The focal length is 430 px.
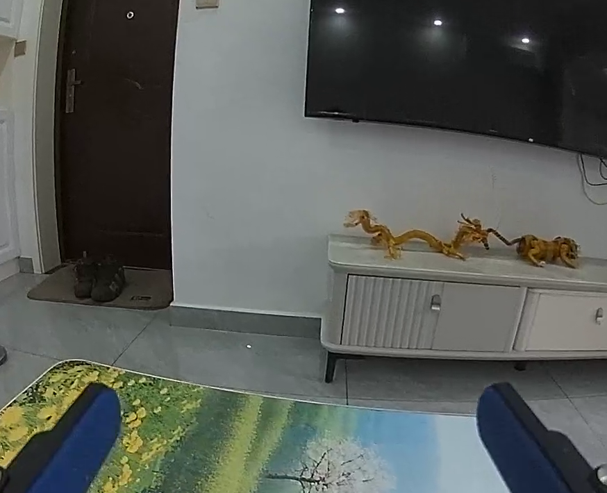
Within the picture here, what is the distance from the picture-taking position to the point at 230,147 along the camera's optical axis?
4.777 ft

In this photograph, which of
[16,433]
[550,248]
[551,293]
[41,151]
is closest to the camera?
[16,433]

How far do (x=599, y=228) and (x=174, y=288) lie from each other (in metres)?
1.725

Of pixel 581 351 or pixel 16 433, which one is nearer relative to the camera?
pixel 16 433

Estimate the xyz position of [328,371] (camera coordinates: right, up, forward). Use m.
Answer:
(0.079, -0.396, 1.316)

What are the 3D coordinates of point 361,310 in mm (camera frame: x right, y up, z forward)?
(171, -189, 1240)

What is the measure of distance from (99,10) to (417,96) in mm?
1828

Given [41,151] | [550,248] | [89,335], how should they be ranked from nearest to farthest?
[550,248]
[89,335]
[41,151]

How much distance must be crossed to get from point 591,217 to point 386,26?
106.6 centimetres

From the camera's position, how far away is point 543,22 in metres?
1.181

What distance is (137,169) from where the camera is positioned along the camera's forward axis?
6.963 ft

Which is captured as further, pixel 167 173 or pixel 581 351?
pixel 167 173

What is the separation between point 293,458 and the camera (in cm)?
38.4

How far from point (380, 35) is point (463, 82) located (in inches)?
12.33

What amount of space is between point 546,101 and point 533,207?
15.63 inches

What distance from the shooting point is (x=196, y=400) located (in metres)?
0.466

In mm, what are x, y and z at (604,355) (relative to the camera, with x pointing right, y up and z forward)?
(1109, -391, 1246)

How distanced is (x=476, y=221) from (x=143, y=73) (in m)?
1.762

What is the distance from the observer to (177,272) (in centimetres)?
160.5

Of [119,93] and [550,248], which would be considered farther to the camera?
[119,93]

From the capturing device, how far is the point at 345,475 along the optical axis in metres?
0.362

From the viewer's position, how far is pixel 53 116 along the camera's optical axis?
2031mm

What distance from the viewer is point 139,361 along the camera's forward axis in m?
1.357
